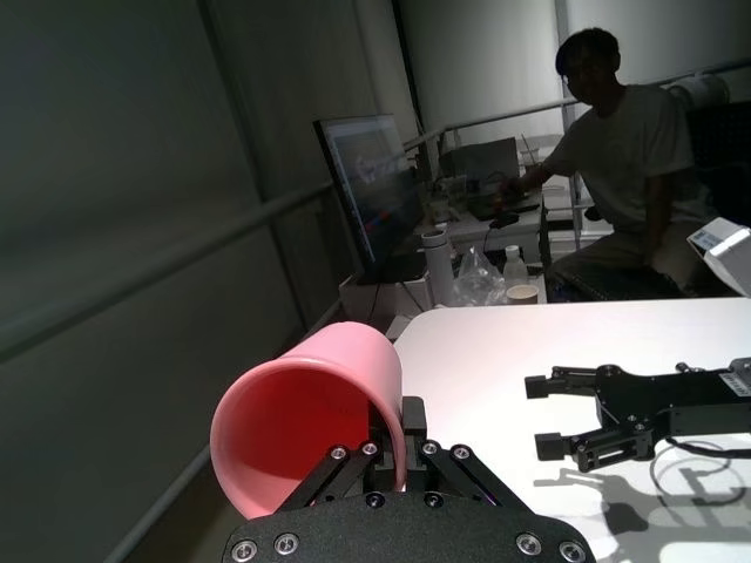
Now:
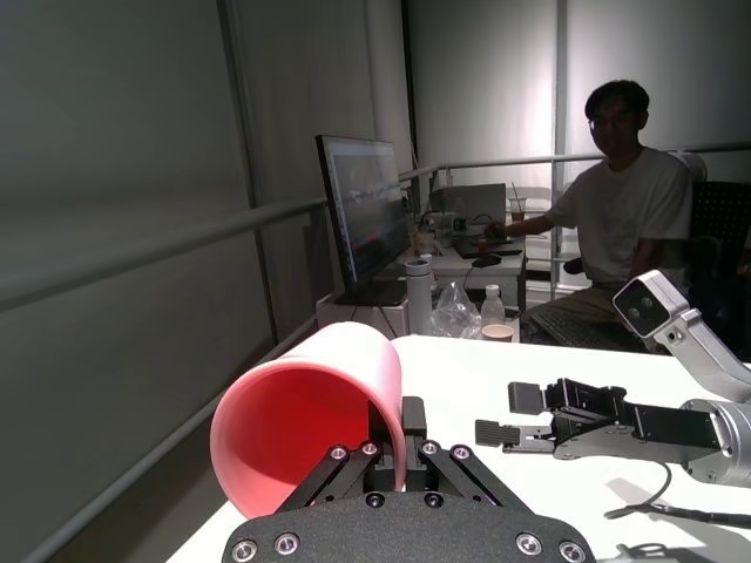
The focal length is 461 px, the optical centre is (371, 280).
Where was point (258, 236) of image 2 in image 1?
[273, 229]
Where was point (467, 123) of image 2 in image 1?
[468, 80]
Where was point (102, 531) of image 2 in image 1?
[169, 528]
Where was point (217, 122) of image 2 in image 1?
[215, 121]
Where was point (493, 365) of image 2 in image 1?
[519, 329]
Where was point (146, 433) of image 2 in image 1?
[194, 433]
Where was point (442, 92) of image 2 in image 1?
[439, 51]
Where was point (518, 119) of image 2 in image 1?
[520, 67]
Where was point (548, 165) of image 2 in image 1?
[558, 111]
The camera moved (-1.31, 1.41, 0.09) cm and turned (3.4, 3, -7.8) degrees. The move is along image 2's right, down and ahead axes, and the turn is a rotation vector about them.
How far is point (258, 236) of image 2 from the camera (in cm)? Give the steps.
Same point in image 1: (273, 229)
Lens distortion: small
Without the rotation = (273, 229) rotated by (-3.4, -3, 7.8) degrees = (254, 241)
Parallax in y = 241 − 236 = 5 px, too small to triangulate
Estimated depth ≈ 145.2 cm
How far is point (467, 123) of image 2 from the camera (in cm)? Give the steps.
Same point in image 1: (468, 80)
Lens distortion: small
Without the rotation = (468, 80) rotated by (-3.4, -3, 7.8) degrees = (465, 126)
Parallax in y = 126 − 123 = 3 px, too small to triangulate
Estimated depth ≈ 324.5 cm
